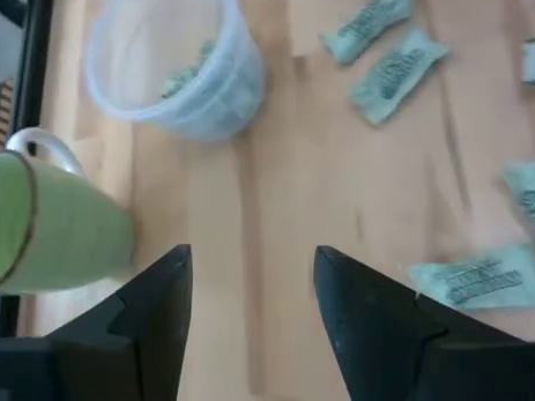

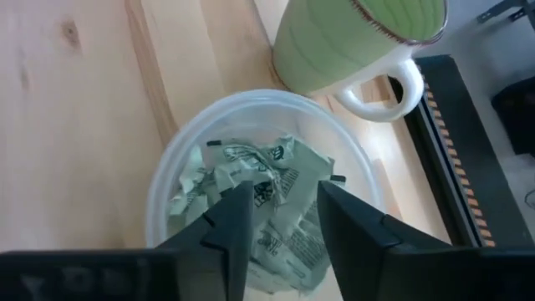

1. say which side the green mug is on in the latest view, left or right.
right
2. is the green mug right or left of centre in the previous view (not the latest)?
left
